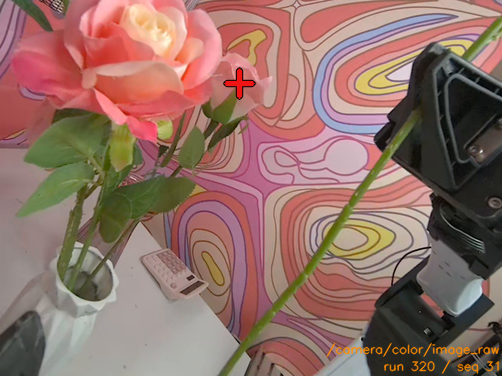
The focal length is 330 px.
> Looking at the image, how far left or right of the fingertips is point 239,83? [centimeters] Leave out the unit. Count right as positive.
3.4
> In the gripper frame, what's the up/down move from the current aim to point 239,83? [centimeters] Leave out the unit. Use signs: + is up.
0.3
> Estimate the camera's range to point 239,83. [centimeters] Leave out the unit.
28.7
